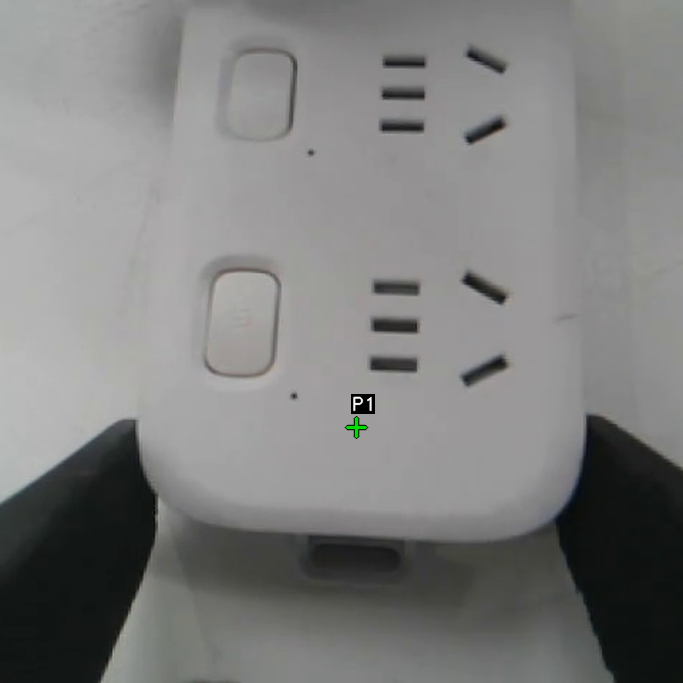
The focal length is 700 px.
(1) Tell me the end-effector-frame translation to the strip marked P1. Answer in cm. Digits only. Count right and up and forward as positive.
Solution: [-0.1, 2.2, -1.4]
